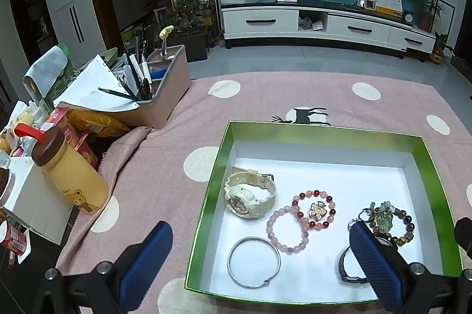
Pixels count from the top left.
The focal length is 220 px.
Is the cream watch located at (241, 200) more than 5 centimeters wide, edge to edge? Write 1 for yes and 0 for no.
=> 1
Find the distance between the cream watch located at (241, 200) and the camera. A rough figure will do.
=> 24 centimeters
